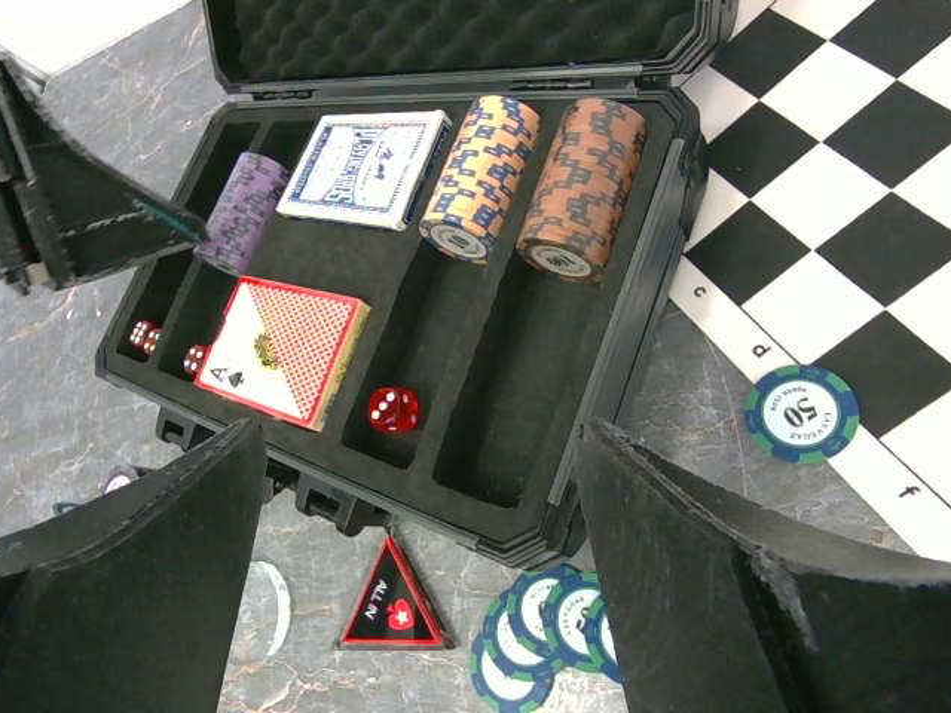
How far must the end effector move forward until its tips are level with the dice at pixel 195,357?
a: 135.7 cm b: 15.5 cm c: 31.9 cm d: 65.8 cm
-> b: 15.5 cm
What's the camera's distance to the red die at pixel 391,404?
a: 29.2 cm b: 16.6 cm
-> a: 29.2 cm
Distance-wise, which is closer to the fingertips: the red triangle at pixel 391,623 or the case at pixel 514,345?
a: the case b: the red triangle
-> a: the case
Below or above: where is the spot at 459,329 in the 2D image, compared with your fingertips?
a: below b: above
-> b: above
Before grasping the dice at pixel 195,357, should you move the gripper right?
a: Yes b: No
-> b: No
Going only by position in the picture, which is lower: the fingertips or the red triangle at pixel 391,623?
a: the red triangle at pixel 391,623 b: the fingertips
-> a: the red triangle at pixel 391,623
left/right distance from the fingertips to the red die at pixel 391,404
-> Left 1.4 cm
